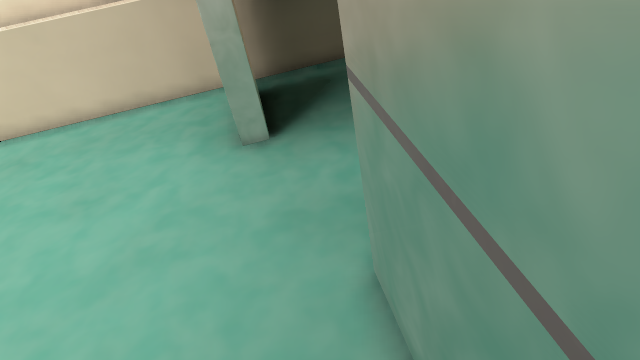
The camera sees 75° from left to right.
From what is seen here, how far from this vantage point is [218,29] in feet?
2.013

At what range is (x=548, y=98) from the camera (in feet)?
0.330

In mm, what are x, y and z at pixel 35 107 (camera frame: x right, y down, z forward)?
(-627, -160, 912)

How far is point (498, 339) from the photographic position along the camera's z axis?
0.168 meters

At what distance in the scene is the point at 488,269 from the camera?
160mm

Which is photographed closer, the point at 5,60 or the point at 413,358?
the point at 413,358

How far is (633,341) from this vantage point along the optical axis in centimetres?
9.4

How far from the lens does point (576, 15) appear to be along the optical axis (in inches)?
3.37

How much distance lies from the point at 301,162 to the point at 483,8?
540 mm

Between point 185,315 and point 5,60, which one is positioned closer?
point 185,315

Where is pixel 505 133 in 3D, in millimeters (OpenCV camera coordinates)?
(55, -14, 123)

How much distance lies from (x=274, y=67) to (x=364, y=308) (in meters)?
0.705

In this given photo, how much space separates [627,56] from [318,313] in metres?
0.379

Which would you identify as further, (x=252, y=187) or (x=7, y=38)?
(x=7, y=38)

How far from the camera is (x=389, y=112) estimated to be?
0.236m

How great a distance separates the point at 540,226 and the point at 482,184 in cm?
3.1

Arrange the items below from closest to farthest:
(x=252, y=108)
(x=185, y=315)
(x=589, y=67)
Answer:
(x=589, y=67)
(x=185, y=315)
(x=252, y=108)

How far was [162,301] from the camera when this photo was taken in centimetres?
46.5

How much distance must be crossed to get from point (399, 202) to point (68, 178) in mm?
689

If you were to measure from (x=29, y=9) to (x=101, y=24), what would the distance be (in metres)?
0.146

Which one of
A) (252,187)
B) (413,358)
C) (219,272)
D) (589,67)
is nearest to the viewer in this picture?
(589,67)

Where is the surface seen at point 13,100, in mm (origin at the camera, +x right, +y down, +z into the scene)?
(-663, -172, 895)

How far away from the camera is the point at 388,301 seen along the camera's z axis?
40.8 cm
